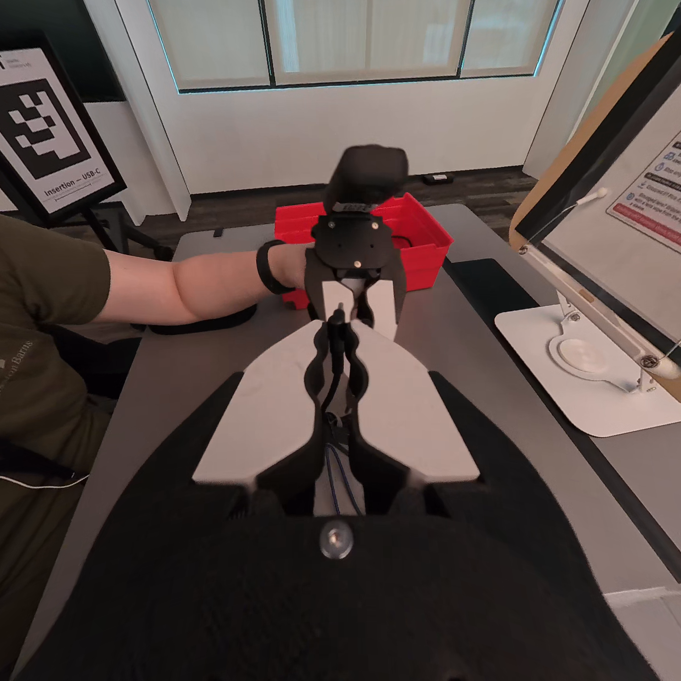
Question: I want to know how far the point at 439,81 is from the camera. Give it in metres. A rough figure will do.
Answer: The distance between the camera and the point at 439,81 comes out to 2.4 metres.

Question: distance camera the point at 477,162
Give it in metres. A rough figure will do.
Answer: Along the camera's viewing axis, the point at 477,162 is 2.9 metres out.

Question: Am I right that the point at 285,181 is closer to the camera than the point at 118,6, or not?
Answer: no

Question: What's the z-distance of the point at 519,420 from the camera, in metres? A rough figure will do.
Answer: The camera is separated from the point at 519,420 by 0.4 metres.

